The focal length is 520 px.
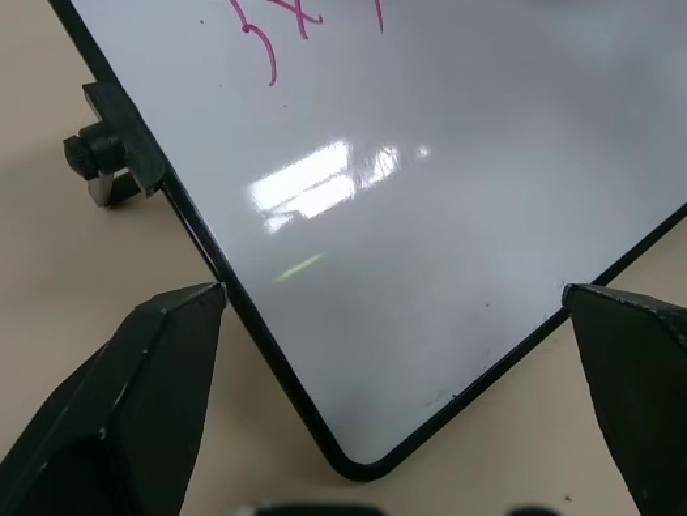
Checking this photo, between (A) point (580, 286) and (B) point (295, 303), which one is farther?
(B) point (295, 303)

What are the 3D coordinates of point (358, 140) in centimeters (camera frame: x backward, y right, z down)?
(-17.6, 0.5, -4.0)

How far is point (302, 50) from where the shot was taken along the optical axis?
0.173 meters

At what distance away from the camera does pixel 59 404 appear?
0.203ft

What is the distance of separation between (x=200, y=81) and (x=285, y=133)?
0.099 ft

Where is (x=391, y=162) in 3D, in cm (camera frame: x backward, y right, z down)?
(-17.9, 1.7, -3.3)

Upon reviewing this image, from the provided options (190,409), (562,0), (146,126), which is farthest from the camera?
(562,0)

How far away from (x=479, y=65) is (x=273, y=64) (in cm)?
8.3

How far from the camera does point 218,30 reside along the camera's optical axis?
0.163 metres

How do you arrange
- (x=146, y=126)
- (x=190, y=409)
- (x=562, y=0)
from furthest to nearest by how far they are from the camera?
1. (x=562, y=0)
2. (x=146, y=126)
3. (x=190, y=409)

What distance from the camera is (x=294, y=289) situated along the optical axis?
0.160 metres

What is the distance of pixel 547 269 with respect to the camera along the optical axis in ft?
0.636

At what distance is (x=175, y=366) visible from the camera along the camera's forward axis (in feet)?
0.249

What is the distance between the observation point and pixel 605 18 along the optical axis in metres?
0.226

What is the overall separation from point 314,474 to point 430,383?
0.052 metres

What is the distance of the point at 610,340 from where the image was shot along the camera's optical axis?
0.087 m

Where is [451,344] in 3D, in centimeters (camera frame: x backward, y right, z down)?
(-17.5, 3.7, 2.9)

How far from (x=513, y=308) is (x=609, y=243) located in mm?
57

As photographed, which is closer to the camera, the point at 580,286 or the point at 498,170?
the point at 580,286

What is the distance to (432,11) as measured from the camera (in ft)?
0.637

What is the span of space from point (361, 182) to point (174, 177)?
0.196 feet

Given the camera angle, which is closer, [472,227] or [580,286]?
[580,286]

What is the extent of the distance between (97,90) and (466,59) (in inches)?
5.17
